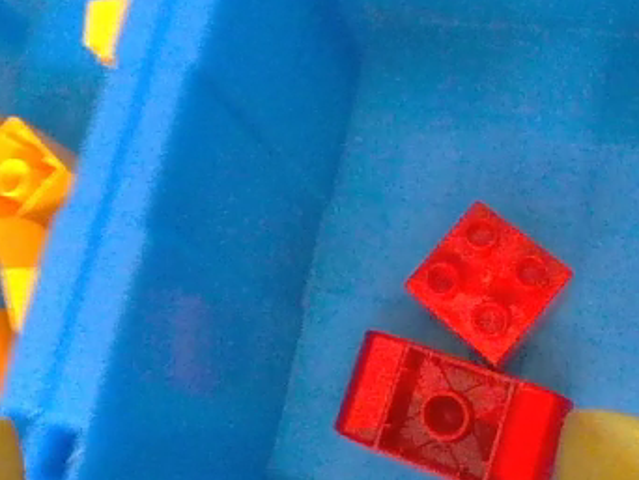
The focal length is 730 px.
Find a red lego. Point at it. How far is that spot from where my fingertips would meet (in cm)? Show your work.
Where the fingertips would meet: at (291, 450), depth ≈ 9.3 cm
Red lego: at (477, 426), depth ≈ 19.8 cm
Ahead = object depth − fingertip depth = 19.8 − 9.3 = 10.5 cm
Right of the fingertips ≈ 5.2 cm
Down from the fingertips ≈ 3.3 cm
Distance = √(ahead² + right² + down²) = √(10.5² + 5.2² + 3.3²) = 12.2 cm
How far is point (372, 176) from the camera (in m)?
0.25
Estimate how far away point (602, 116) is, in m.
0.23
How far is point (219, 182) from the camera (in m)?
0.18
